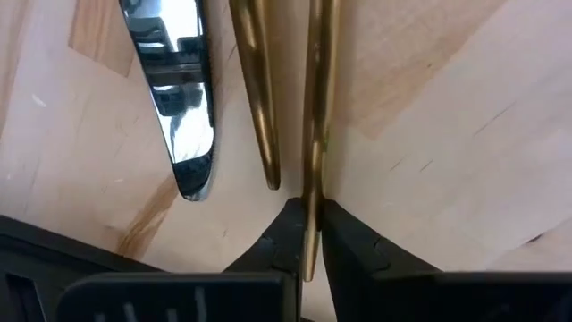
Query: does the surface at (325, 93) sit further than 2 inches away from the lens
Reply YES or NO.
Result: YES
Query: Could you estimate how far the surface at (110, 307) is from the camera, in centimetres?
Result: Relative to the camera, the surface at (110, 307) sits at a depth of 3.5 centimetres.
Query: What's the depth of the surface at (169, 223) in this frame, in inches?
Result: Seen from the camera, the surface at (169, 223) lies at a depth of 4.1 inches.
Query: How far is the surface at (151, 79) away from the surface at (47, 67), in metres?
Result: Measured in 3D, the distance from the surface at (151, 79) to the surface at (47, 67) is 0.026 metres.
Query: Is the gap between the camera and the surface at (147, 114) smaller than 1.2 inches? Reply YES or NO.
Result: NO
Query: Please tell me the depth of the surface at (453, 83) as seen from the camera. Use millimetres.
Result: Along the camera's viewing axis, the surface at (453, 83) is 74 millimetres out.
